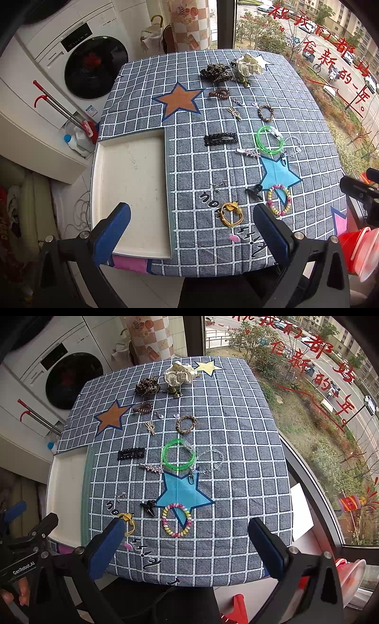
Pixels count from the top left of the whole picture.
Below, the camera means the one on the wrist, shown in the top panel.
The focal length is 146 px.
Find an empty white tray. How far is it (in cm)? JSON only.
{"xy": [130, 190], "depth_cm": 32.9}
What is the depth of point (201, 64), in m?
0.46
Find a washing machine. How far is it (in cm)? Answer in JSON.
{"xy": [90, 64], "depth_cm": 63.8}
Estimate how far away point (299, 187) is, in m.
0.29
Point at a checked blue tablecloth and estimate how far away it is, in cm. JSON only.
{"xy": [296, 113], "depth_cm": 35.3}
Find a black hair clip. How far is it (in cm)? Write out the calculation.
Position in the image: (220, 139)
Opposite edges: (204, 141), (237, 137)
Span in the image = sqrt((237 - 204)^2 + (141 - 137)^2) = 33 px
Real span ≈ 8.3 cm
Depth = focal length * real span / span in the image = 146 * 8.3 / 33 = 36.7 cm
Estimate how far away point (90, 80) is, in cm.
73.6
